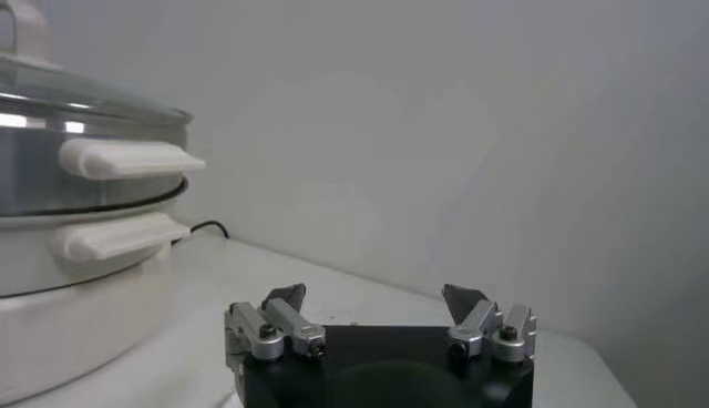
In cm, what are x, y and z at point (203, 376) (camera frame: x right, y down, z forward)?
(-14.3, 15.7, 33.1)

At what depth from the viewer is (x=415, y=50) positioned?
53.3 cm

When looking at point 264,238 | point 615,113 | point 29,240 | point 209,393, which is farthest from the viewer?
point 264,238

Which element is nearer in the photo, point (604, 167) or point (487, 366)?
point (487, 366)

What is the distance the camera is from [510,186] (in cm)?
52.9

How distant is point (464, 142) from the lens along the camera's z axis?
0.535m

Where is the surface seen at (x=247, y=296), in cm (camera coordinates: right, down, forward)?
(-14.8, 12.1, 48.1)

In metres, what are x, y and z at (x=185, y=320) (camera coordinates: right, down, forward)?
(-0.193, 0.129, 0.403)

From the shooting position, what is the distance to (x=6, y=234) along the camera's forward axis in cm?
22.4

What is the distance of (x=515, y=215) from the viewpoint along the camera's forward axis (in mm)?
534

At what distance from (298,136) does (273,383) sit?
51.3 centimetres

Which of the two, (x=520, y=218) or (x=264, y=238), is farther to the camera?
(x=264, y=238)

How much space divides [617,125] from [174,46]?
71.6 centimetres

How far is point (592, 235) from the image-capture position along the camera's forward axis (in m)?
0.512

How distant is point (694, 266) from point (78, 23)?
1097mm

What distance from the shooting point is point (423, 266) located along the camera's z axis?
58.5 cm

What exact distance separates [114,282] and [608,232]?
59.1 cm

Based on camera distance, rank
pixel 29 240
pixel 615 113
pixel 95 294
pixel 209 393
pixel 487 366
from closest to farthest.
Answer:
pixel 487 366 → pixel 29 240 → pixel 95 294 → pixel 209 393 → pixel 615 113

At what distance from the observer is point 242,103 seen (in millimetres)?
622

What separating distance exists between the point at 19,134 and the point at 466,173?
49.0 cm

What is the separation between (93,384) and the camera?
0.298 meters

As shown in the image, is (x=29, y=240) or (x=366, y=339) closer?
(x=366, y=339)

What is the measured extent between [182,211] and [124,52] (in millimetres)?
312
